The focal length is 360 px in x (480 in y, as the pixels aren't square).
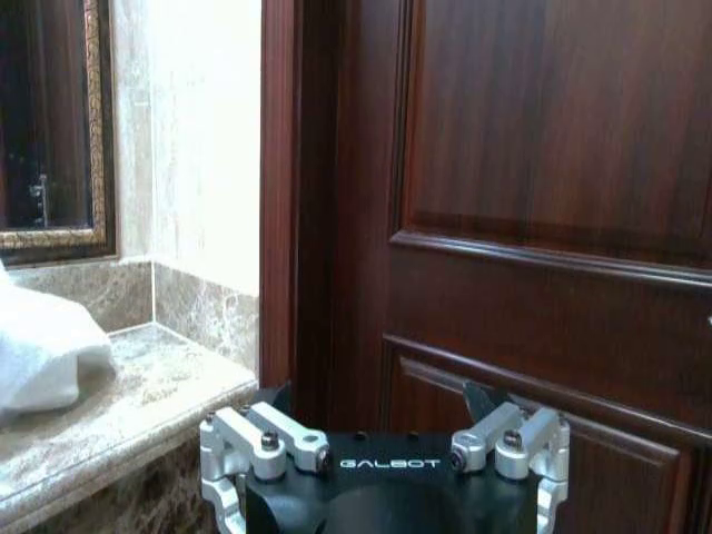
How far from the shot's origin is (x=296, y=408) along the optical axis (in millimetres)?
641

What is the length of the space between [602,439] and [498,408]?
425 millimetres

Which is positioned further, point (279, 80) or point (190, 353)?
point (190, 353)

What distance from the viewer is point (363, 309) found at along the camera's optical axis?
0.660 m

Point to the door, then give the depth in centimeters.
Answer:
[535,167], 49.4 centimeters

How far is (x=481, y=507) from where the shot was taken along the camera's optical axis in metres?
0.116

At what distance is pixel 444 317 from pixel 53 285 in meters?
0.728

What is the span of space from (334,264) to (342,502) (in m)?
0.574

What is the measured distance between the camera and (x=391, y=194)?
614 mm

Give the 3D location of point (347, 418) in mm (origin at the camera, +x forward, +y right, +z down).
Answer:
(700, -25, 214)

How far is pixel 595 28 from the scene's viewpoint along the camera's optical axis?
0.447 meters

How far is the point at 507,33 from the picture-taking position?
1.643 feet

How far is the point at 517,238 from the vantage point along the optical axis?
0.514 metres

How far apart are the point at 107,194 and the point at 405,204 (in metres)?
0.612

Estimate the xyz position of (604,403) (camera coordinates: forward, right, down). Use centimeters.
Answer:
(46.8, 31.7, 12.9)

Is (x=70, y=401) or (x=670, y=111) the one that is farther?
(x=70, y=401)

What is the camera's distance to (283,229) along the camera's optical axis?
0.601 meters

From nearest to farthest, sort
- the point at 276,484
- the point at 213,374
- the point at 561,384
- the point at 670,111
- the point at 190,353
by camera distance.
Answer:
the point at 276,484, the point at 670,111, the point at 561,384, the point at 213,374, the point at 190,353
